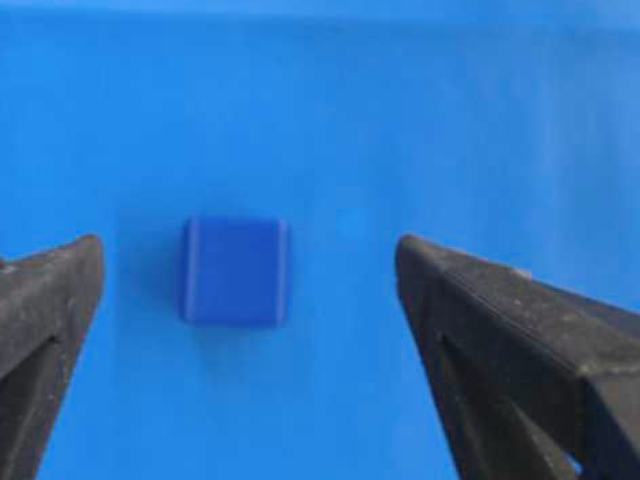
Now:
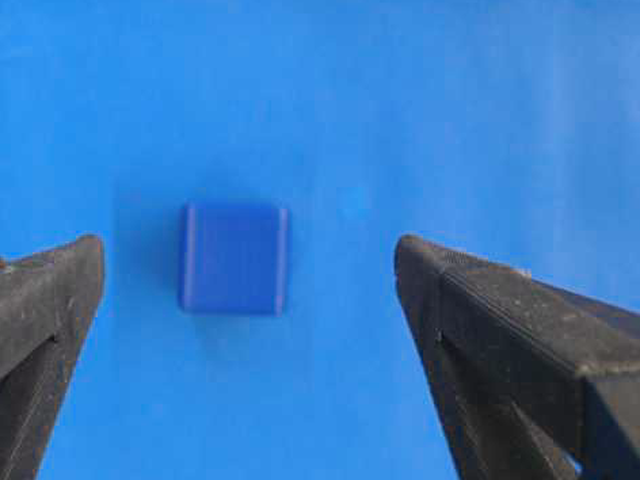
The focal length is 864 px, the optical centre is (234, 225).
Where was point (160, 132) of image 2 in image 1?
[161, 154]
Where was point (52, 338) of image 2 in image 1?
on the gripper
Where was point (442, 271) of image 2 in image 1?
on the gripper
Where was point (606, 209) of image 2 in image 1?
[606, 230]
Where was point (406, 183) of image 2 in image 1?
[405, 204]
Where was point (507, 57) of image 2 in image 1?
[502, 82]
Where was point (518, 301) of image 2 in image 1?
on the gripper
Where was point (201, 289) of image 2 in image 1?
[201, 301]
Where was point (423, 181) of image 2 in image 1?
[422, 202]
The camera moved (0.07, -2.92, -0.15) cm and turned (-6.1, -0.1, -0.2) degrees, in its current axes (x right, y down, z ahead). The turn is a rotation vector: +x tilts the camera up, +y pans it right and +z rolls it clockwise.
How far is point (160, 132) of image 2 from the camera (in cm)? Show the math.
Same point in image 1: (161, 154)
Lens distortion: small
With the camera's turn undone = (161, 154) rotated by (6.1, 0.1, 0.2) degrees = (162, 60)
Shift in y = 60 - 132 = -72 px
Pixels from centre = 60 - 225 = -165 px
Depth = (focal length * move down - pixels from centre * move ahead) / shift = (864 * (-2.92) - (-165) * (-0.15)) / (-72) = (-2522.88 - 24.75) / (-72) = -2547.63 / (-72) = 35.4 cm
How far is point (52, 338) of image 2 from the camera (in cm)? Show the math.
Same point in image 1: it moves with the camera, so can't triangulate
Estimated depth ≈ 14.3 cm
